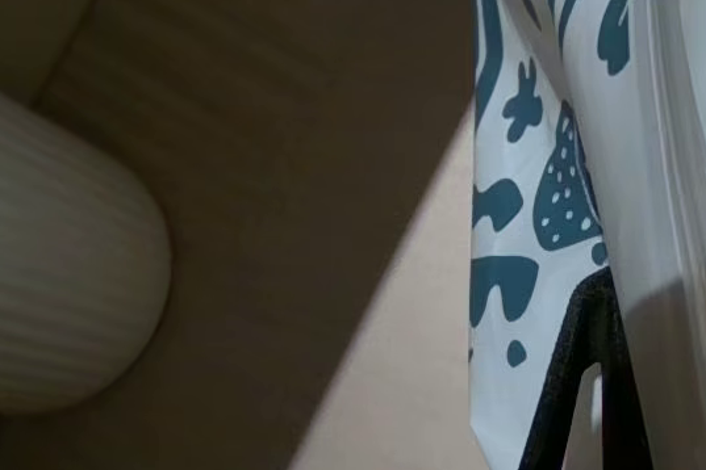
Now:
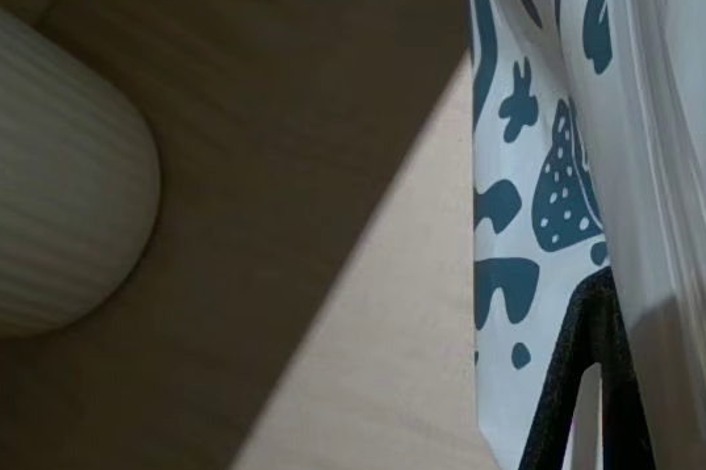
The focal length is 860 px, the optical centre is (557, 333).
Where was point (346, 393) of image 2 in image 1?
[367, 453]
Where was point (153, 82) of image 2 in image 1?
[155, 154]
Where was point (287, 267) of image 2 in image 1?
[301, 333]
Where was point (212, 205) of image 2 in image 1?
[223, 275]
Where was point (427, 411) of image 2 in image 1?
[447, 467]
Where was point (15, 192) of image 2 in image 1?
[43, 284]
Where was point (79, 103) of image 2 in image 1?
[94, 188]
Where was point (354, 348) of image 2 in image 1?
[372, 409]
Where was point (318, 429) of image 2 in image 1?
out of view
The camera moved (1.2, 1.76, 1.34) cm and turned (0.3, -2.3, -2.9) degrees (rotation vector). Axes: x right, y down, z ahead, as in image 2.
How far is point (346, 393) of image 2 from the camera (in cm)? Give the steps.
Same point in image 1: (367, 453)
Lens distortion: small
With the camera's turn undone = (367, 453) rotated by (-0.3, 2.3, 2.9) degrees = (397, 448)
Shift in y = 448 − 393 = 55 px
Pixels from centre = 448 − 333 = 115 px
Depth = (focal length × move down − pixels from centre × move ahead) / shift = (860 × 1.76 − 115 × 1.34) / 55 = (1513.6 − 154.1) / 55 = 1359.5 / 55 = 24.7 cm
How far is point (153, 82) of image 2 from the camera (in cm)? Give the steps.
Same point in image 1: (155, 154)
Lens distortion: small
With the camera's turn undone = (155, 154) rotated by (-0.3, 2.3, 2.9) degrees = (206, 143)
Shift in y = 143 − 82 = 61 px
Pixels from centre = 143 − 333 = -190 px
Depth = (focal length × move down − pixels from centre × move ahead) / shift = (860 × 1.76 − (-190) × 1.34) / 61 = (1513.6 − (-254.6)) / 61 = 1768.2 / 61 = 29.0 cm
